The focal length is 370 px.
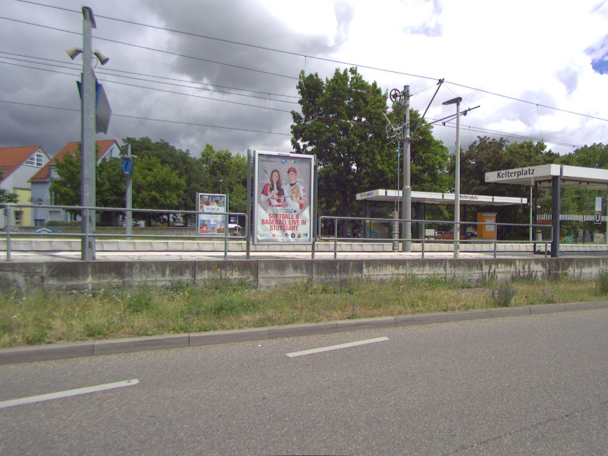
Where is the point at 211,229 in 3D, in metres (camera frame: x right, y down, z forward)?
(-4.41, 0.06, 17.96)

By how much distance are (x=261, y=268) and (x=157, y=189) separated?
32.5 metres

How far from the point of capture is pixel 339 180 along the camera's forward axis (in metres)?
29.4

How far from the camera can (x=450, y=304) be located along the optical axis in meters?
6.52

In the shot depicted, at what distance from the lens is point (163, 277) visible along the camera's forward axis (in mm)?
6833

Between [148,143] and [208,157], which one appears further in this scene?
[208,157]

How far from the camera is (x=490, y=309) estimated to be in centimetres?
646

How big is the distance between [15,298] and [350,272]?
19.7ft

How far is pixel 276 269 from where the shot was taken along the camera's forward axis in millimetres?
7627

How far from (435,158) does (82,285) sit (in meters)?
28.7

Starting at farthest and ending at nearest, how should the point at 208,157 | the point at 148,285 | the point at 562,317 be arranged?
1. the point at 208,157
2. the point at 562,317
3. the point at 148,285

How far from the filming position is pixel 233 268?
736 centimetres

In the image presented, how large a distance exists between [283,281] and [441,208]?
3692 cm

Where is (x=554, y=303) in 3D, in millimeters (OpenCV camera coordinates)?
(4840, 1397, 7136)

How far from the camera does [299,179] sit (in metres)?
7.97

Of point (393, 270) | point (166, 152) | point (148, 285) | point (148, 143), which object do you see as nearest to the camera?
point (148, 285)

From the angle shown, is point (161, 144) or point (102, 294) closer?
point (102, 294)

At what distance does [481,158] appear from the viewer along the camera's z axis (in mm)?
30827

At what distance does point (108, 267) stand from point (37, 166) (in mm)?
64360

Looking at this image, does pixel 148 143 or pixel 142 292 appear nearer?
pixel 142 292

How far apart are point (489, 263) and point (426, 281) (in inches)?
90.6

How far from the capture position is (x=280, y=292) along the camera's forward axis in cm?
635

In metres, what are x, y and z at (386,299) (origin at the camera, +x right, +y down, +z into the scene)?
(1.51, 1.26, 6.83)
